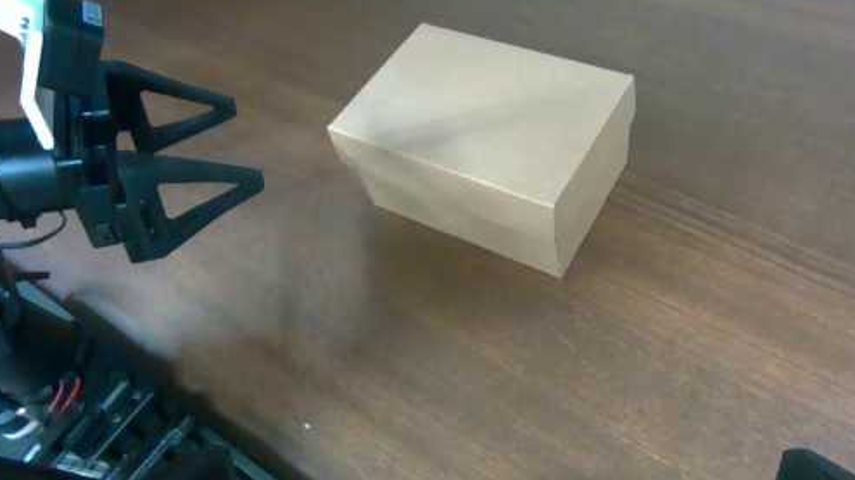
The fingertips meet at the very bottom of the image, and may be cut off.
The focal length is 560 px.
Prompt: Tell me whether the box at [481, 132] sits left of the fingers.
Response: Yes.

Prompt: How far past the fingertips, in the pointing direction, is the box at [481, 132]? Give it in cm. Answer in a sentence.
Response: The box at [481, 132] lies ahead of the gripper tips, along the gripper axis, by 33.8 cm.

